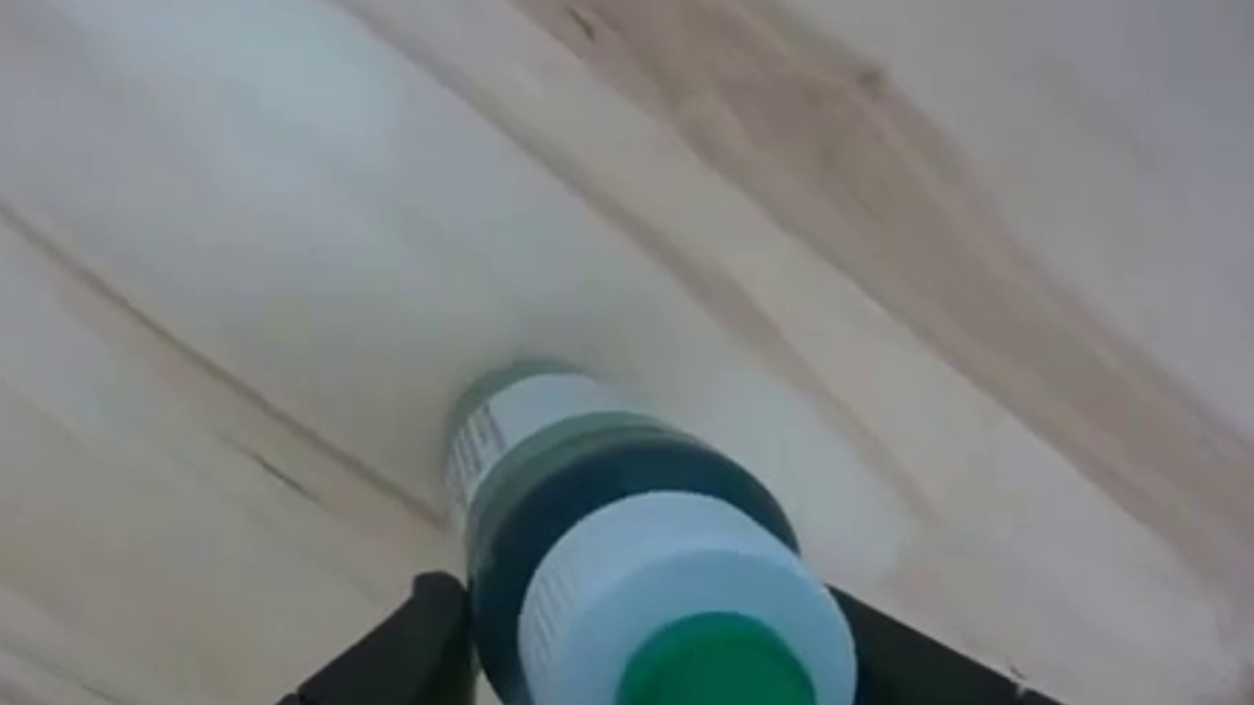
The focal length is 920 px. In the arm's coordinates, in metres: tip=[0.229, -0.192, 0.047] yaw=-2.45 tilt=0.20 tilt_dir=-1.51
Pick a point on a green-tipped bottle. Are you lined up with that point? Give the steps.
Green-tipped bottle: at (618, 615)
Going straight down, the gripper lands at: (626, 607)
Error right in the image ≈ -0.008 m
Error up in the image ≈ 0.012 m
Image right, in the arm's axes = (cos(yaw), sin(yaw)) = (cos(-2.45), sin(-2.45)) = (-0.770, -0.638)
Image up, in the arm's axes = (-sin(yaw), cos(yaw)) = (0.638, -0.770)
Move = error right · image right + error up · image up = -0.008 · (-0.770, -0.638) + 0.012 · (0.638, -0.770) = (0.014, -0.004) m
Target = tip + move = (0.229, -0.192) + (0.014, -0.004) = (0.243, -0.196) m
Distance to move = √(0.014² + (-0.004)²) = 0.015 m
Lined up (within 0.02 m)? 0.015 < 0.02, so yes
